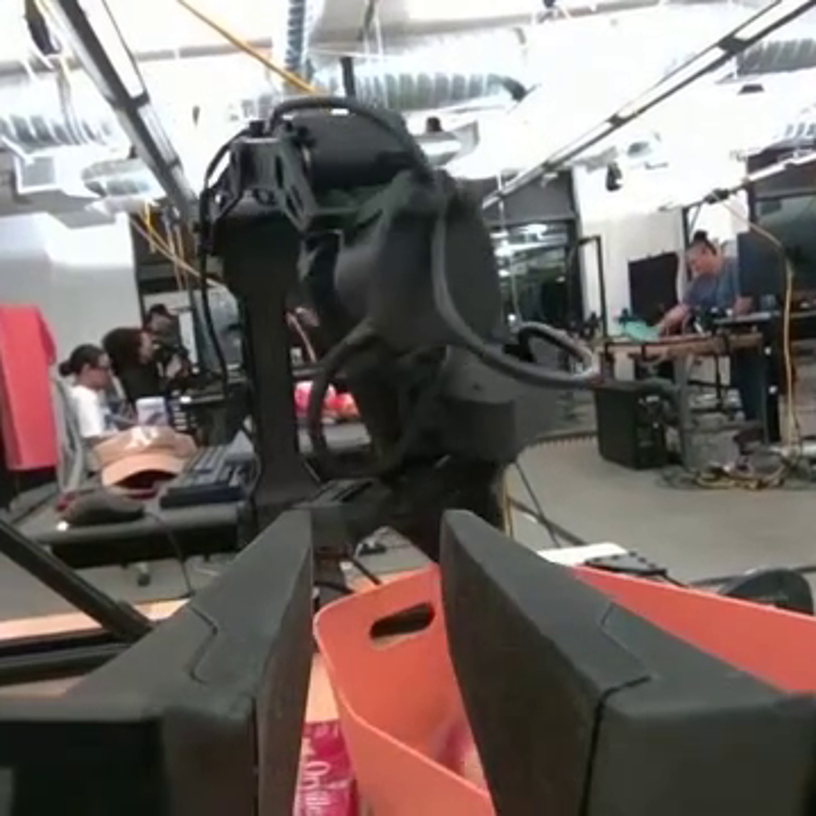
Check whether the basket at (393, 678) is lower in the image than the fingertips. Yep.
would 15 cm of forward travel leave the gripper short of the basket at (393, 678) yep
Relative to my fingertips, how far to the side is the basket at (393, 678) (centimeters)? Something like 4.4 cm to the right.
